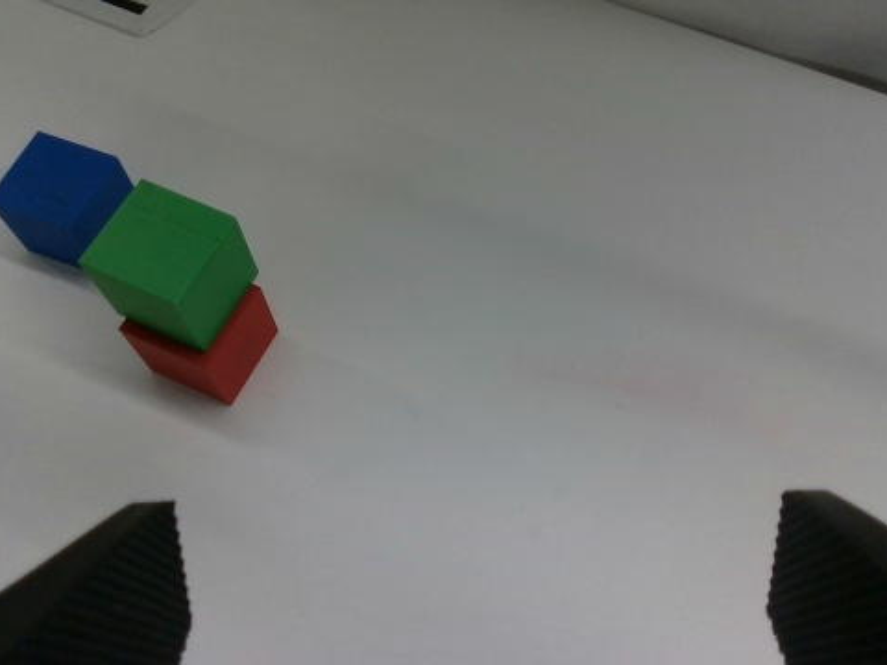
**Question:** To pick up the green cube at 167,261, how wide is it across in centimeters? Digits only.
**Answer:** 6.9

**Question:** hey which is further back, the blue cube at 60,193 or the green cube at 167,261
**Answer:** blue cube

